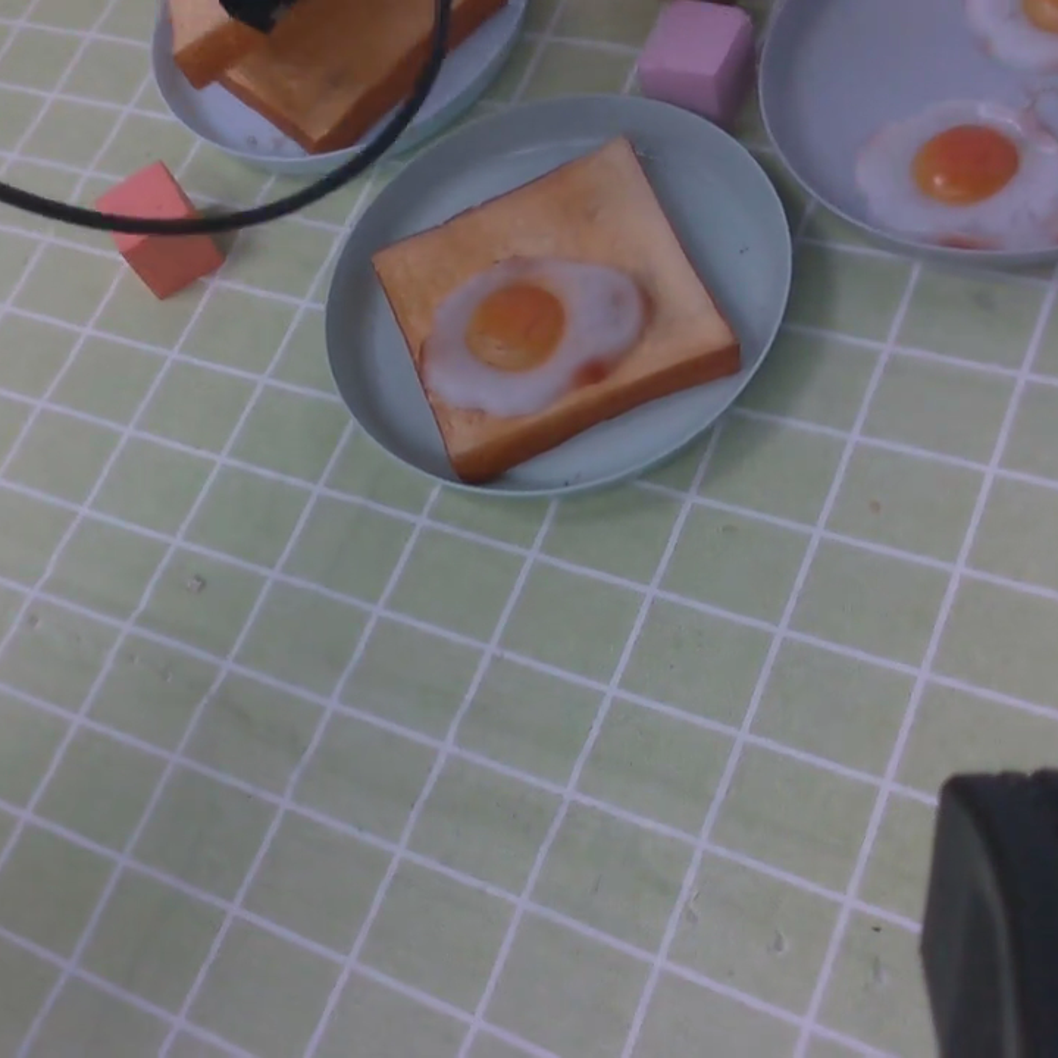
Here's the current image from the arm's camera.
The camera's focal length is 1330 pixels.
teleop here, will the plate at (x=515, y=144) fit between the pads at 30 centimetres open? Return a boolean. -> True
Find the distance between the toast at (x=579, y=215) and the camera. Answer in centimetres. -> The camera is separated from the toast at (x=579, y=215) by 53.3 centimetres.
Work out how far the plate at (x=515, y=144) is from the toast at (x=579, y=215). Answer in centimetres. -> Going straight from the plate at (x=515, y=144) to the toast at (x=579, y=215) covers 5.9 centimetres.
Where along the depth axis is the plate at (x=515, y=144), counting from the camera? Answer in centimetres. -> Seen from the camera, the plate at (x=515, y=144) lies at a depth of 57.0 centimetres.
